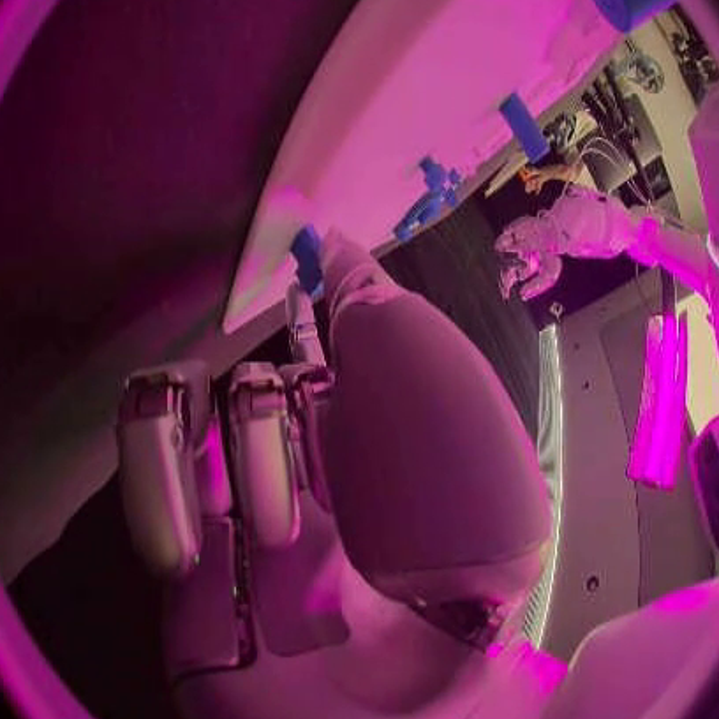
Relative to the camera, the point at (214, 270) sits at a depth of 9.1 cm.
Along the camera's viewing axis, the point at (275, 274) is 13.6 cm out.
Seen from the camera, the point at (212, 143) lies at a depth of 4.4 cm.
